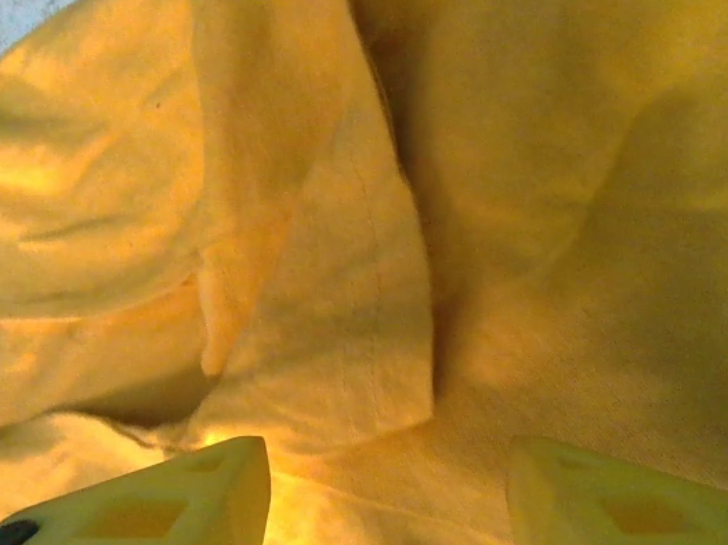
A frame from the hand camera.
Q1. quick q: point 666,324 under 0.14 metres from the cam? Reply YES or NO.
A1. YES.

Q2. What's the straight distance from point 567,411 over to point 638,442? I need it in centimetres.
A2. 1.5 centimetres.

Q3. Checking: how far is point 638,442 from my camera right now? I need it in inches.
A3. 4.4 inches.

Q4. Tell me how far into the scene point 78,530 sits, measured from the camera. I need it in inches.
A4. 2.5 inches.

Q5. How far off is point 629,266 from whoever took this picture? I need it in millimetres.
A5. 110 millimetres.

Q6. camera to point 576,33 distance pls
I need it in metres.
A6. 0.108 metres.

